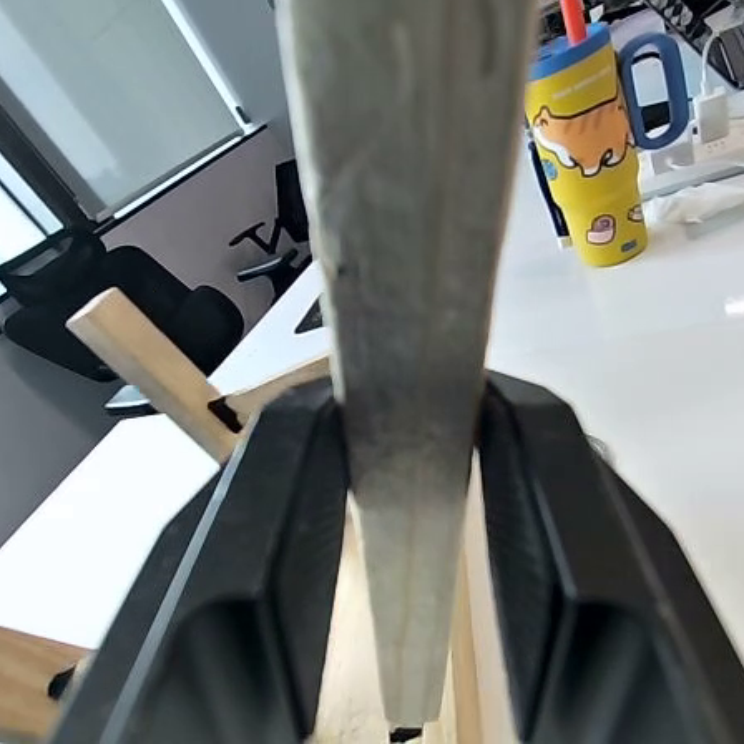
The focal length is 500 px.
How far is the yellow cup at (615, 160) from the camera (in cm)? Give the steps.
Actual size: about 21.0 cm
Opposite edges: (593, 25), (632, 256)
Size in pixels = sqrt((632 - 593)^2 + (256 - 25)^2) = 234 px
Distance from the camera = focal length * actual size / size in pixels = 500 * 21.0 / 234 = 44.9 cm
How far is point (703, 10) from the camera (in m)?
1.108
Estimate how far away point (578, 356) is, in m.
0.441
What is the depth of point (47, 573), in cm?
57.9
